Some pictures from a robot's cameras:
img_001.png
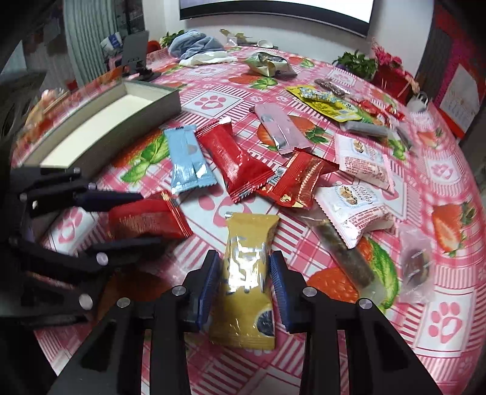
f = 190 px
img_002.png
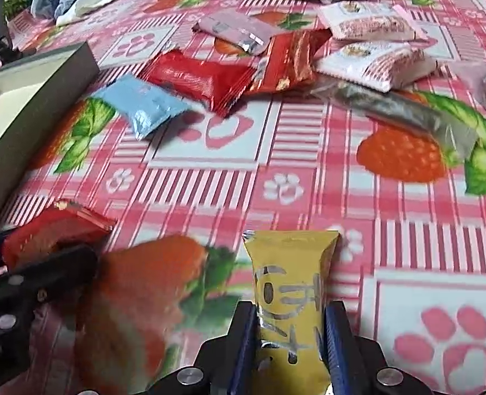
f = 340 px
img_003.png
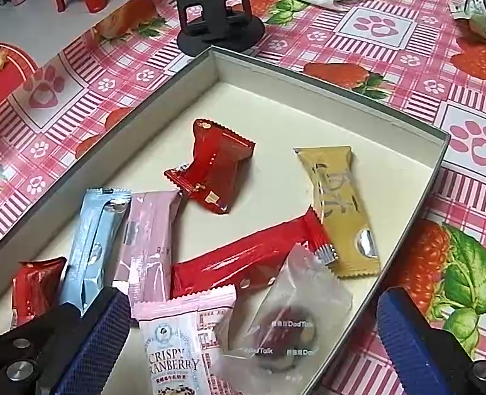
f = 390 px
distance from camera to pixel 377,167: 225mm
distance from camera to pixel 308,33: 321mm
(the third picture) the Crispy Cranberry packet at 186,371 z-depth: 155mm
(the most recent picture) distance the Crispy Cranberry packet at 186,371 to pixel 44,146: 218mm
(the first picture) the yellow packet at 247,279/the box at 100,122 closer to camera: the yellow packet
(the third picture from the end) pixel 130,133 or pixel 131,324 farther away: pixel 130,133
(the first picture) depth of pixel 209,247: 114mm
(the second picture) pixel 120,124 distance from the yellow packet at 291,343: 164mm
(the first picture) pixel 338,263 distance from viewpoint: 103mm
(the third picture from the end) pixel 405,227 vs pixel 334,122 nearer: pixel 405,227
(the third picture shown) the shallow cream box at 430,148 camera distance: 209mm
